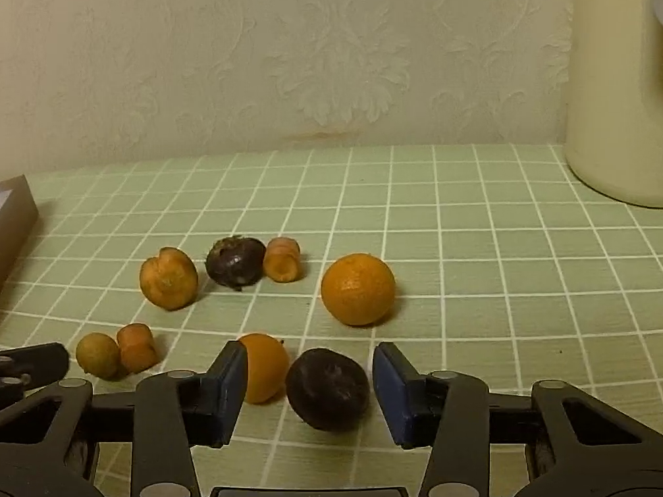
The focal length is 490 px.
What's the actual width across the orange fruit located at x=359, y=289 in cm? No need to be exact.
4 cm
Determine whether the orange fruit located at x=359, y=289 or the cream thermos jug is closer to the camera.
the orange fruit
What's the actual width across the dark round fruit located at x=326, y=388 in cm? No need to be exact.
4 cm
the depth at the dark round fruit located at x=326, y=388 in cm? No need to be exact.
20 cm
